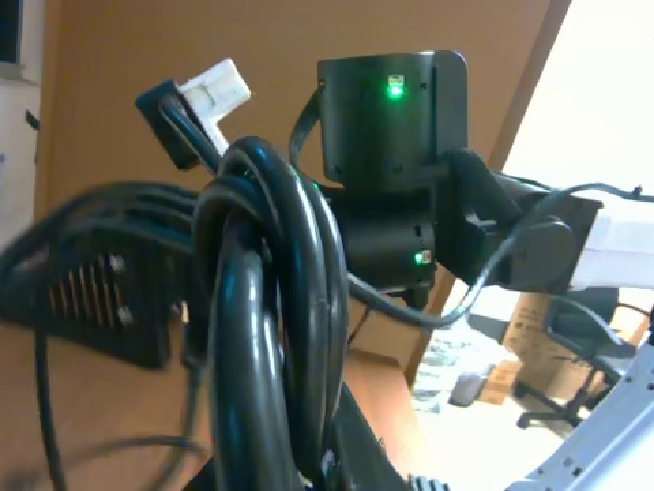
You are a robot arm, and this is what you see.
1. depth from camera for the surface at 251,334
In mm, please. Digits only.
66
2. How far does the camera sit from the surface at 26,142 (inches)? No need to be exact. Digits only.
31
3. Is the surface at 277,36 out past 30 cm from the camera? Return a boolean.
True
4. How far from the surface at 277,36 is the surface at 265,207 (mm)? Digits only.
794
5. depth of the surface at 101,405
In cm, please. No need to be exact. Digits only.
61
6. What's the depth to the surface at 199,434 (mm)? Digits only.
607
